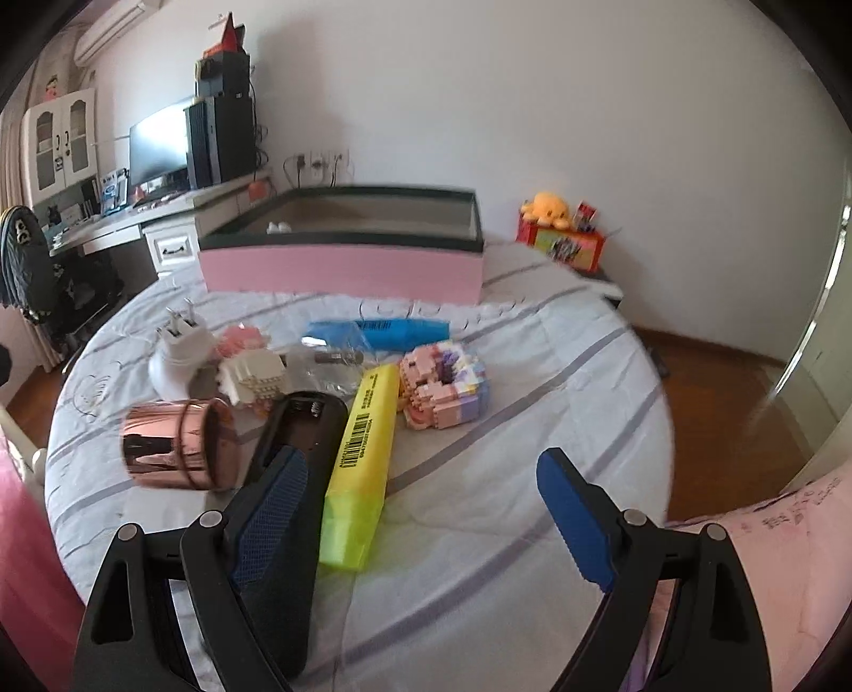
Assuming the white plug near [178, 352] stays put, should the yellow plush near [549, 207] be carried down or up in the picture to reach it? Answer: Down.
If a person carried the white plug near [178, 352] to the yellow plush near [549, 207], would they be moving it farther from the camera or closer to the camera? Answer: Farther.
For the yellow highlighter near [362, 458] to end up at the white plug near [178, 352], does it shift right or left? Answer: Left.
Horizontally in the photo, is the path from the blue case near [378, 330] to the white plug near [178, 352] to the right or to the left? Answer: Left.
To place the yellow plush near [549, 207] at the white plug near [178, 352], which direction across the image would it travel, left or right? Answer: Left.
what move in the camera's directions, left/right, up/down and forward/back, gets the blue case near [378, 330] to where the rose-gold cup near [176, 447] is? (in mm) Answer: 77 millimetres left, 58 millimetres down, 107 millimetres back.
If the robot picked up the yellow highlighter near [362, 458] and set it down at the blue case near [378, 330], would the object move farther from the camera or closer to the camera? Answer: Farther.
